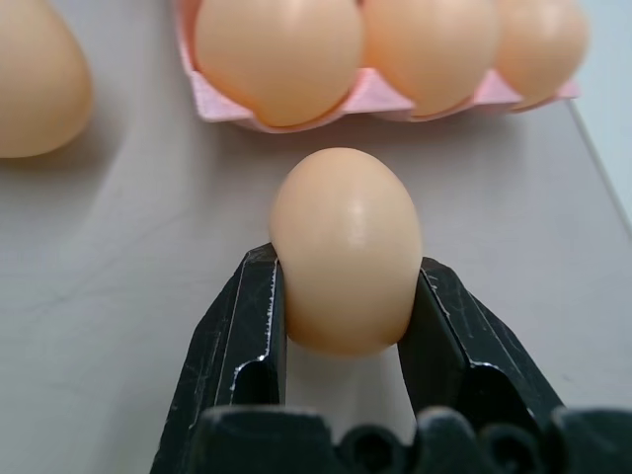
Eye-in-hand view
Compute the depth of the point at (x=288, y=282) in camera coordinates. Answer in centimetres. around 8 centimetres
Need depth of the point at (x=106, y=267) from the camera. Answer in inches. around 4 inches
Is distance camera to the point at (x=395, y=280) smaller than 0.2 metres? yes
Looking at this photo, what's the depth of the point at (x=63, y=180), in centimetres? around 10 centimetres
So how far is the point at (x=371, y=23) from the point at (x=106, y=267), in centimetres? around 10 centimetres
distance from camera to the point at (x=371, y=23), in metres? around 0.11 metres
